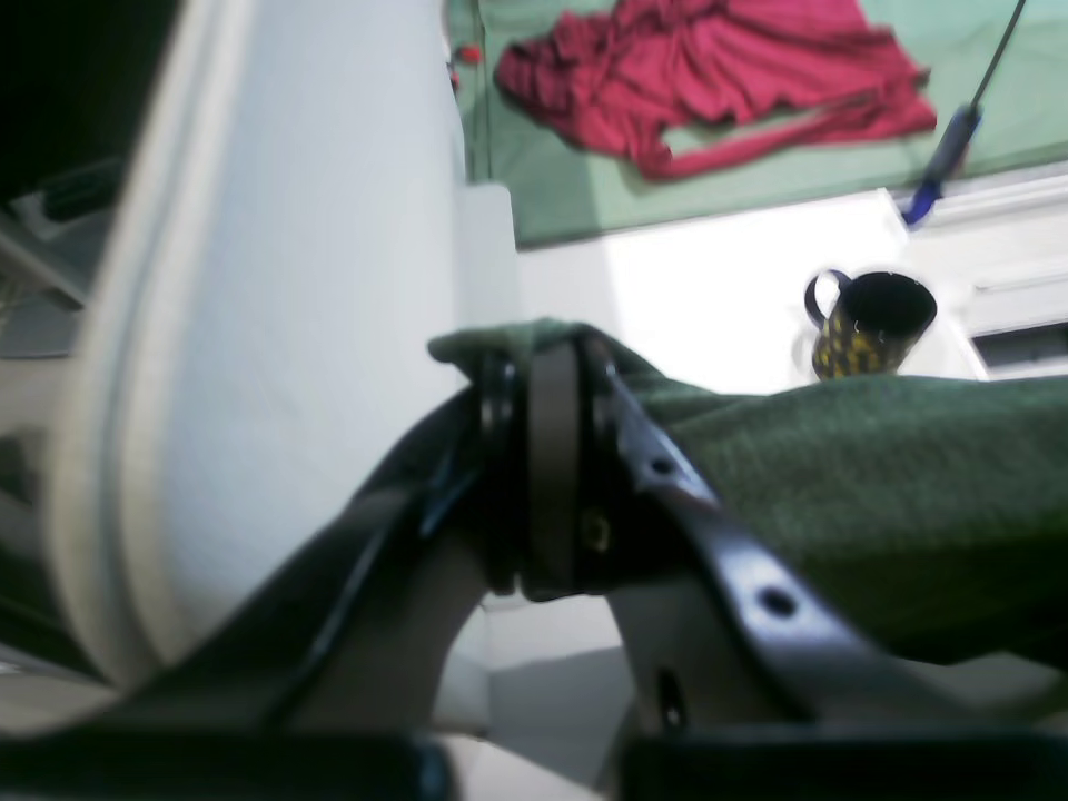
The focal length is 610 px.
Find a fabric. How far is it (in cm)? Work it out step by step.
Location: (661, 65)
Endpoints: (505, 89), (916, 89)
Size in the image = 916 − 505 = 411 px
Real size ≈ 54.2 cm
Distance from the camera = focal length × real size ÷ size in the image = 610 × 54.2 ÷ 411 = 80.4 cm
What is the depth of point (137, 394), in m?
0.141
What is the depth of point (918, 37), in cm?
82.3
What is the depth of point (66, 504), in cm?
13.3
